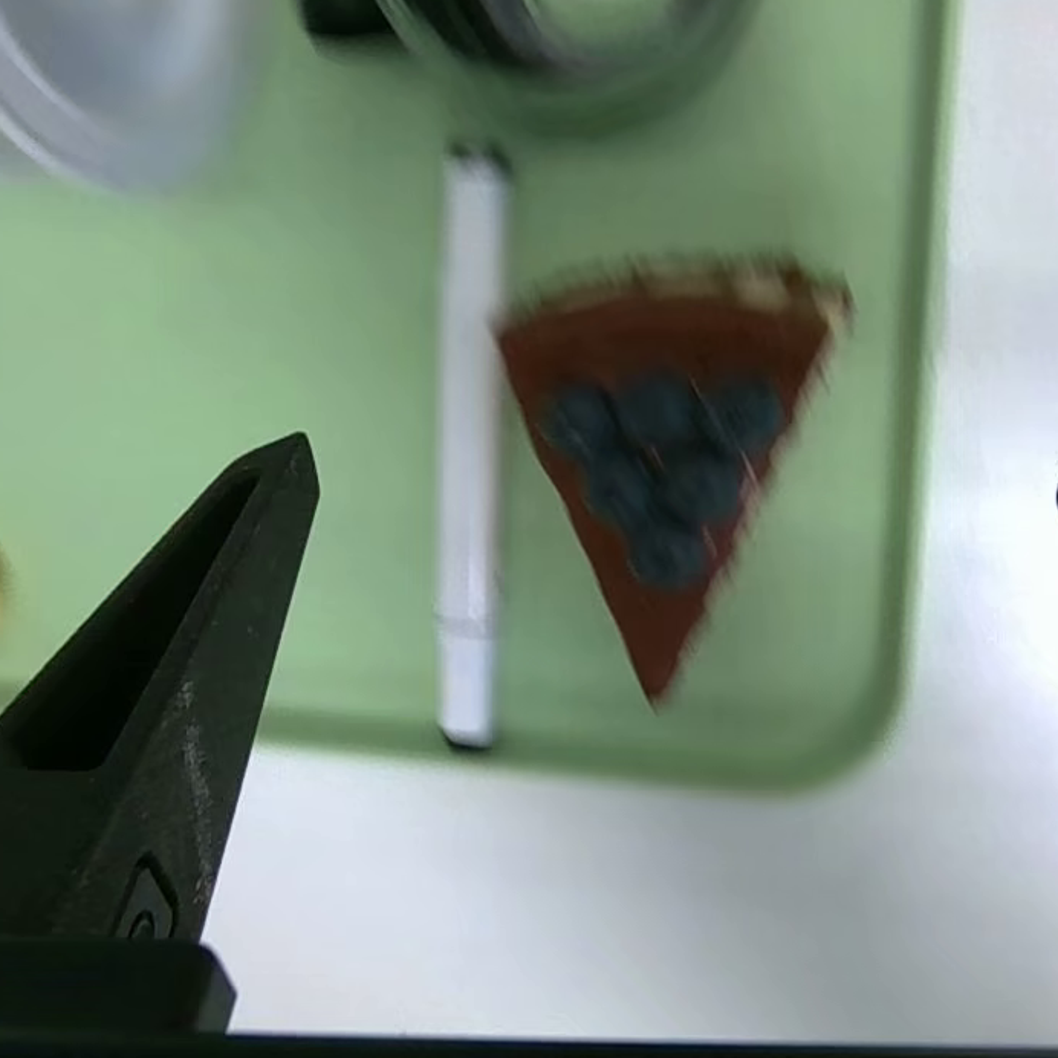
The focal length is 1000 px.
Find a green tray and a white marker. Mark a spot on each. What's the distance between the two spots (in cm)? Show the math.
Green tray: at (90, 338), depth ≈ 26.7 cm
White marker: at (477, 170), depth ≈ 22.5 cm
Offset across the image ≈ 11.3 cm
Depth offset = 26.7 - 22.5 = 4.2 cm
Total distance = sqrt(offset across the image^2 + depth offset^2) = sqrt(11.3^2 + 4.2^2) = 12.1 cm
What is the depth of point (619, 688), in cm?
26.3
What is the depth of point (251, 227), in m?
0.25
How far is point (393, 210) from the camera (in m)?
0.24
